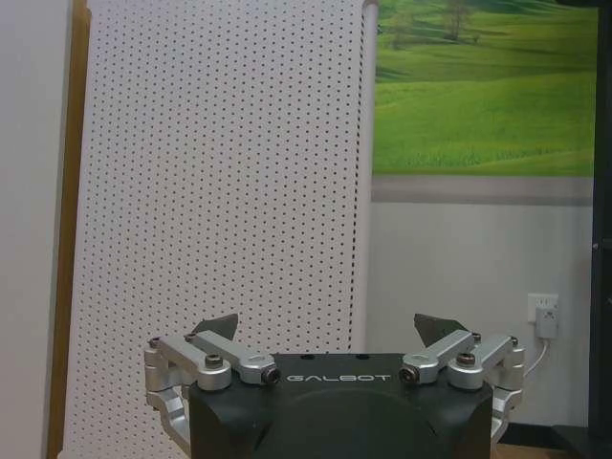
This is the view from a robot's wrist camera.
- the white purifier at (219, 191)/the surface at (404, 295) farther from lens: the surface at (404, 295)
- the surface at (274, 281)-the surface at (473, 75) closer to camera: the surface at (274, 281)
- additional distance the surface at (524, 68) beyond the surface at (123, 144): 403 mm
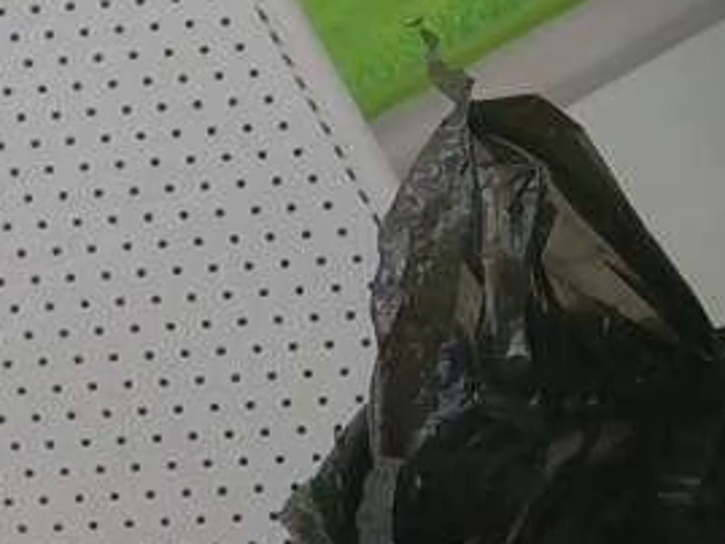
- the surface at (101, 502)/the surface at (715, 41) farther from lens: the surface at (715, 41)
- the surface at (278, 335)-the surface at (378, 103) closer to camera: the surface at (278, 335)
- additional distance the surface at (200, 410) beyond the surface at (473, 359): 316 mm
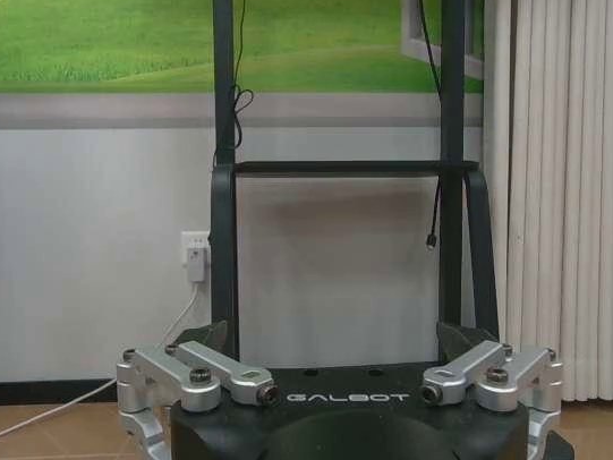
- the surface at (231, 54)/the surface at (103, 321) farther from lens: the surface at (103, 321)
